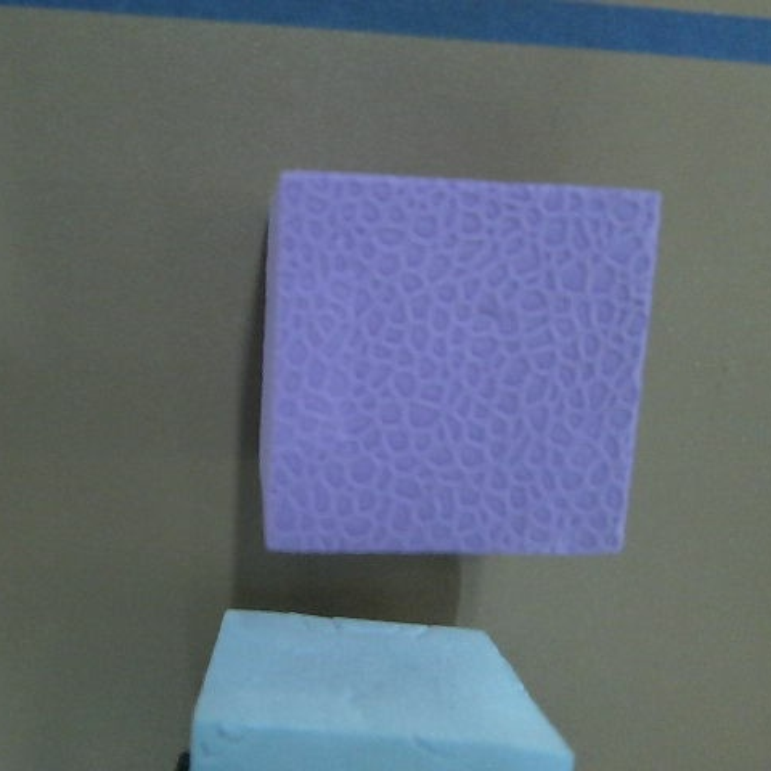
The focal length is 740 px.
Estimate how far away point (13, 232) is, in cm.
16.7
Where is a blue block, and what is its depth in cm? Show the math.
Location: (304, 691)
Edges: (203, 690), (524, 690)
Size in pixels = 524 - 203 = 321 px
True size ~ 5.8 cm
Distance = focal length * true size / size in pixels = 740 * 5.8 / 321 = 13.4 cm
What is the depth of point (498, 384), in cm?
11.9
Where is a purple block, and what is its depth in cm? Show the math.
Location: (458, 322)
Edges: (445, 552), (466, 179)
Size in pixels = sqrt((466 - 445)**2 + (552 - 179)**2) = 374 px
True size ~ 6.0 cm
Distance = focal length * true size / size in pixels = 740 * 6.0 / 374 = 11.9 cm
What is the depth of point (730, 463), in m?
0.190
